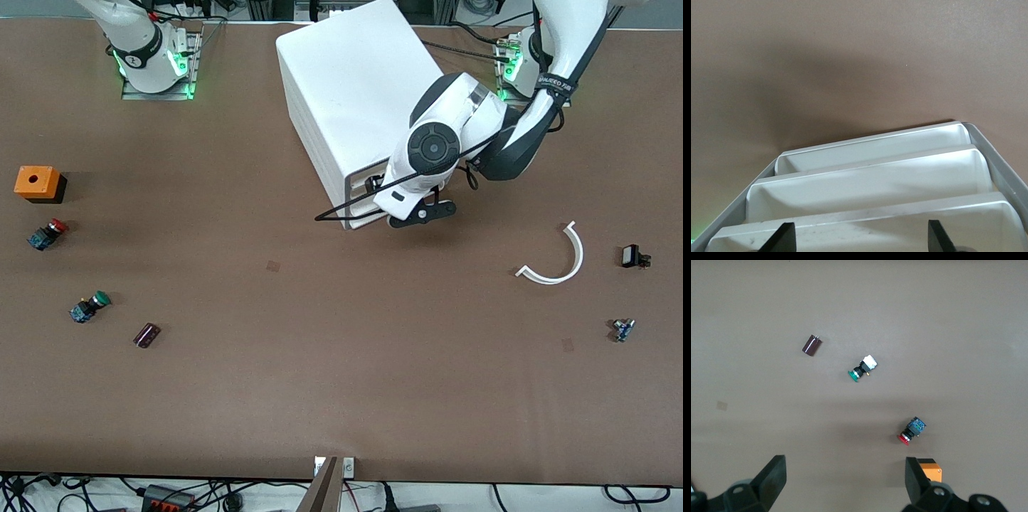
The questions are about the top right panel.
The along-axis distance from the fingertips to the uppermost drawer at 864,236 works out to 0.5 inches.
